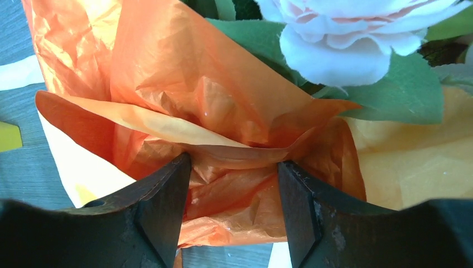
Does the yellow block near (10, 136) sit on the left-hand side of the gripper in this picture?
Yes
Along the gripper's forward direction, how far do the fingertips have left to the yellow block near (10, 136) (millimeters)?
~86 mm
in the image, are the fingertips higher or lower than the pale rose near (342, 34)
Lower
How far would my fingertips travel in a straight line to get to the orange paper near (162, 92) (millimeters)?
~59 mm
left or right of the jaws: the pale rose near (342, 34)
Right
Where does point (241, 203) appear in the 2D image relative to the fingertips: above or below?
Below
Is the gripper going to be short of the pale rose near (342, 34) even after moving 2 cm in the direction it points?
No
